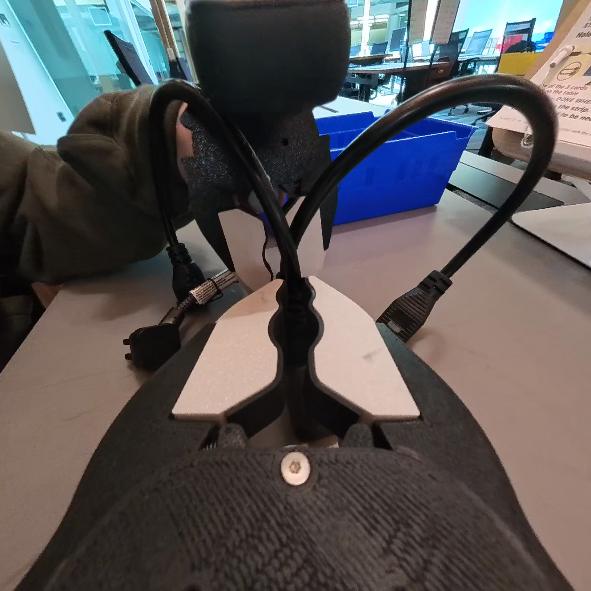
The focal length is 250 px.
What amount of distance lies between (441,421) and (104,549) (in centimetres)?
7.2

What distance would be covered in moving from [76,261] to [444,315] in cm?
37.9

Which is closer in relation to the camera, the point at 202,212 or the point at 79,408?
the point at 202,212

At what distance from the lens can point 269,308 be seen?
10.2 centimetres

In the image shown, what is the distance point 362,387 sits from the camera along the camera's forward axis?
7.1cm

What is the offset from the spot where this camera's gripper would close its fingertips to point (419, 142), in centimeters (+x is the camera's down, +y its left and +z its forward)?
(-17.8, -15.1, 15.8)

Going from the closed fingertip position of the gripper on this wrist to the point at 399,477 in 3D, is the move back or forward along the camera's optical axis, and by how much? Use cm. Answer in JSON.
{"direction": "back", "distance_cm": 9.6}

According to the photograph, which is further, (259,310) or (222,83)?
(259,310)

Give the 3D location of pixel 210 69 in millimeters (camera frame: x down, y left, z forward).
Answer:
(-57, 22, 63)

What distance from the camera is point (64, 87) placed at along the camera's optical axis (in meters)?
3.794

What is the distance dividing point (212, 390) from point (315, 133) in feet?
0.483

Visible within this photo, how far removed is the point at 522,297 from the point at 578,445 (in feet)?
0.438

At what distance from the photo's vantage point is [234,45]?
61 mm

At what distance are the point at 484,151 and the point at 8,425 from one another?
280.9 cm

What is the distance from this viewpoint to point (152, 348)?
0.192 meters

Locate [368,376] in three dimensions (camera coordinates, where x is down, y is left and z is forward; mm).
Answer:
(24, -22, 74)

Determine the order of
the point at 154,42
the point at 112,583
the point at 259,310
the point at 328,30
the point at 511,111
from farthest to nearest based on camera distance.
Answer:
the point at 154,42 > the point at 511,111 > the point at 259,310 > the point at 328,30 > the point at 112,583

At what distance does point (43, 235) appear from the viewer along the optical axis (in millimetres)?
245

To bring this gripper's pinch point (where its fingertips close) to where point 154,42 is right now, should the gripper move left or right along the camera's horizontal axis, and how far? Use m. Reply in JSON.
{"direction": "left", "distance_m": 2.618}

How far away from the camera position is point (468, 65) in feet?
12.996

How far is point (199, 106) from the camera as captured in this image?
10.7 cm

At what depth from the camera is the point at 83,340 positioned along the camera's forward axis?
0.234m

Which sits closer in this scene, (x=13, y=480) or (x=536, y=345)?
(x=13, y=480)

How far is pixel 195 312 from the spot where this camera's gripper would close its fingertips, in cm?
15.1

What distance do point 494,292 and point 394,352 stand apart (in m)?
0.232

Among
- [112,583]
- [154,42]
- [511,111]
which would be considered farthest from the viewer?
[154,42]

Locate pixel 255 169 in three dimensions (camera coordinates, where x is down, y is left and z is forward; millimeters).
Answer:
(-57, 18, 112)
